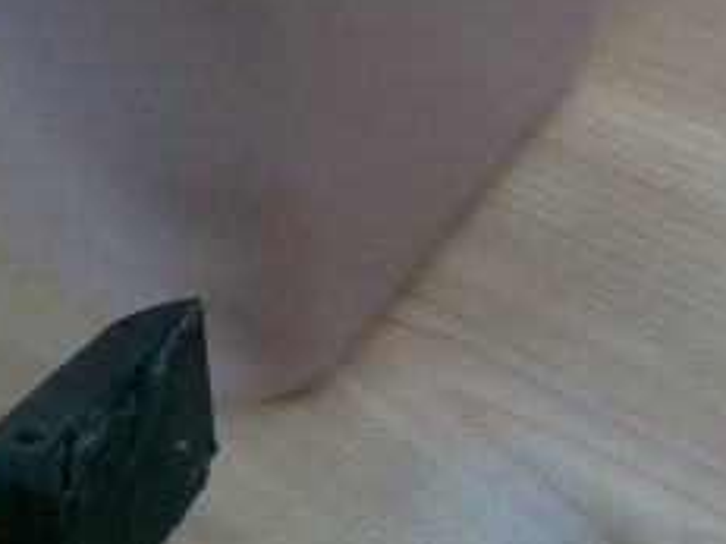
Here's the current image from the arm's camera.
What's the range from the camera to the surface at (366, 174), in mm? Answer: 128 mm from the camera.
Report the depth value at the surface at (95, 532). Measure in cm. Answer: Estimated at 6.8 cm.
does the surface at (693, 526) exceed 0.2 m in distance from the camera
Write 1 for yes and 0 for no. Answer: 0
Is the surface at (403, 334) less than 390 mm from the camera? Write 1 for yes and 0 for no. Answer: 1
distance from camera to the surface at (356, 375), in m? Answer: It's about 0.151 m away.
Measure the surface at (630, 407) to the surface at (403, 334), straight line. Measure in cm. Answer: 5.2 cm or so.
